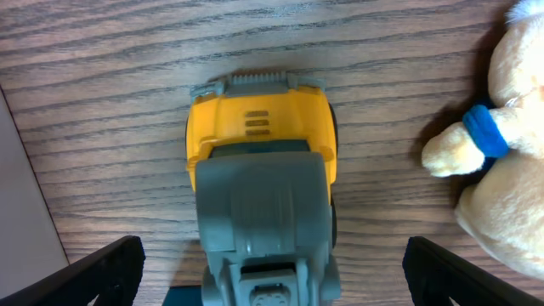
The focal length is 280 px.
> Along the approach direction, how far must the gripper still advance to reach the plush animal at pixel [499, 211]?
Roughly 19 millimeters ahead of the tips.
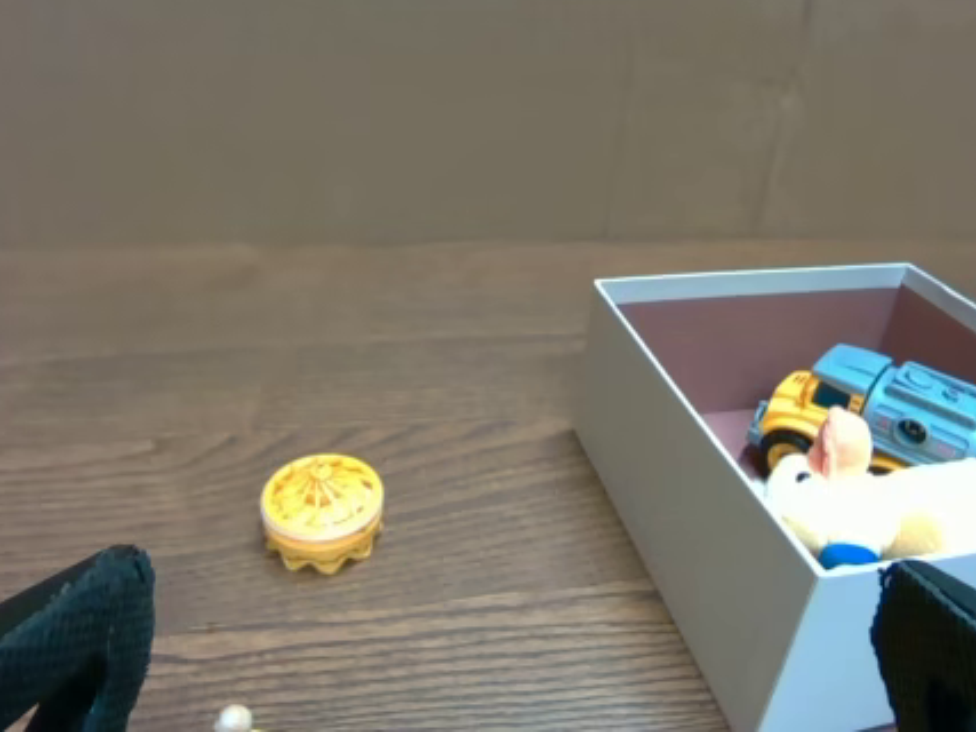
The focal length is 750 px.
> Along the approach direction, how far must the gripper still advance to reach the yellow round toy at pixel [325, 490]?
Roughly 183 millimeters ahead of the tips.
